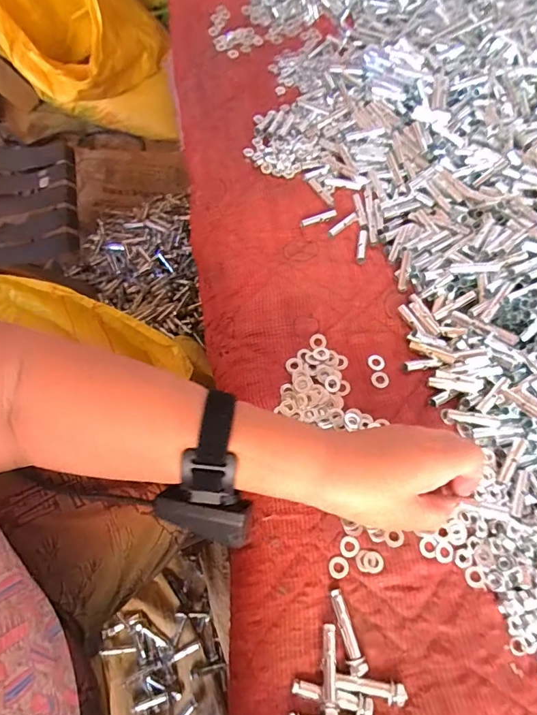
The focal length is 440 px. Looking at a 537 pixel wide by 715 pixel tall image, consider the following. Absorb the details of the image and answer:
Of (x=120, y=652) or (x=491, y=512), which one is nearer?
(x=491, y=512)

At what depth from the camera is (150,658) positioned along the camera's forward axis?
0.615 meters

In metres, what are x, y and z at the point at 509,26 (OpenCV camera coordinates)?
(0.297, -0.408, 0.568)

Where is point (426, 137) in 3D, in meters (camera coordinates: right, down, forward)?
(0.186, -0.259, 0.535)

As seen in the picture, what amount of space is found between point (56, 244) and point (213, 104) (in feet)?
1.178

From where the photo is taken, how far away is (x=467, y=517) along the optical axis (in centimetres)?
35.8

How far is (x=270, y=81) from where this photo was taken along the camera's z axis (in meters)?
0.607

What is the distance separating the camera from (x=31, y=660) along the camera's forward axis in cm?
25.2

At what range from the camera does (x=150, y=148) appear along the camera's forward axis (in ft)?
3.604

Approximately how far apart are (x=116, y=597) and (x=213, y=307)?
0.959 feet

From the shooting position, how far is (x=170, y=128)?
1080mm

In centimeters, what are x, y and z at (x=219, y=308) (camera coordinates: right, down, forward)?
(-5.2, -5.1, 46.3)

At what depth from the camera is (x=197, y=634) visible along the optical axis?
63.1 centimetres

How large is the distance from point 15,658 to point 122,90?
113.3cm

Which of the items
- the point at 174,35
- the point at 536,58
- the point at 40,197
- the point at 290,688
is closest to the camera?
the point at 290,688

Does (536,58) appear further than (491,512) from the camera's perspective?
Yes

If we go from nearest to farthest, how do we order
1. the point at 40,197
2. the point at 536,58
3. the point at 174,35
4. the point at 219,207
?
1. the point at 219,207
2. the point at 536,58
3. the point at 174,35
4. the point at 40,197

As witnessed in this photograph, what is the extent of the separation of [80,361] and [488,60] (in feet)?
1.954

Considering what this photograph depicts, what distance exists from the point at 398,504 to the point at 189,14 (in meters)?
0.708

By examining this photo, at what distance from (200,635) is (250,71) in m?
0.812

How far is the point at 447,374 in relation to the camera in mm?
413

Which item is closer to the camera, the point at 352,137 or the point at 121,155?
the point at 352,137

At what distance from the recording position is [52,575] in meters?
0.323
